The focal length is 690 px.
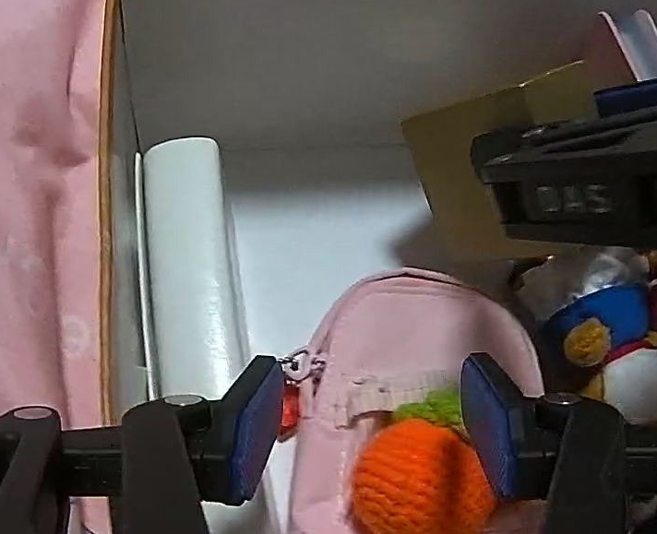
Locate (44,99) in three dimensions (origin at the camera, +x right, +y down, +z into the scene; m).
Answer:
(-0.123, -0.069, 0.271)

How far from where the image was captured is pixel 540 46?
0.27 metres

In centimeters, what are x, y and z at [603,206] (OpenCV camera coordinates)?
(5.6, -1.2, 13.1)

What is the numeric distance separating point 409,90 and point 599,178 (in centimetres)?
17.0

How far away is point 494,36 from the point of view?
26.4cm

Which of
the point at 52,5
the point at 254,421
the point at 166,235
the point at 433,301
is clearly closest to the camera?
the point at 254,421

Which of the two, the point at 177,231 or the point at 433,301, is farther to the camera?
the point at 433,301

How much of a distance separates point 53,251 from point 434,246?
160 mm

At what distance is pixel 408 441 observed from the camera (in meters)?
0.19

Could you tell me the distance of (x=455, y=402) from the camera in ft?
0.64

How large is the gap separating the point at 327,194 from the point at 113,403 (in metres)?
0.17

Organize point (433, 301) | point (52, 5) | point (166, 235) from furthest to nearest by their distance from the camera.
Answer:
point (52, 5) > point (433, 301) > point (166, 235)

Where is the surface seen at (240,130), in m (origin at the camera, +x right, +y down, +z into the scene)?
(-0.039, -0.059, 0.295)

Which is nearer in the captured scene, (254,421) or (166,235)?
(254,421)

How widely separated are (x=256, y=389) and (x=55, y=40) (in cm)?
22.6

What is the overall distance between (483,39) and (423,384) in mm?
141

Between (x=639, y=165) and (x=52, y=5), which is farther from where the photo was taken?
(x=52, y=5)

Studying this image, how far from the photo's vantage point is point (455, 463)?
18.7cm

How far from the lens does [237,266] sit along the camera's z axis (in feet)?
0.90

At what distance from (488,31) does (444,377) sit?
0.455 feet

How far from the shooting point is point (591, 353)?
0.22 metres

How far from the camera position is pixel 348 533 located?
0.20 meters

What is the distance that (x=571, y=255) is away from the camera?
0.25 meters
